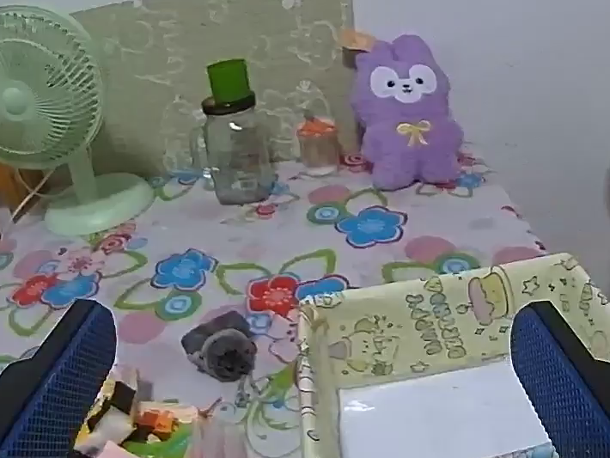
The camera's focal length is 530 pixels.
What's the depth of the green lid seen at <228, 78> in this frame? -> It's roughly 65.8 cm from the lens.
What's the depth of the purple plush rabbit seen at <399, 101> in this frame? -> It's roughly 69.0 cm from the lens.
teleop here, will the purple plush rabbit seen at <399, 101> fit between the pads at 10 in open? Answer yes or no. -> Yes
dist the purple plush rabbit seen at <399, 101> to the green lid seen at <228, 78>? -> Around 22.5 cm.
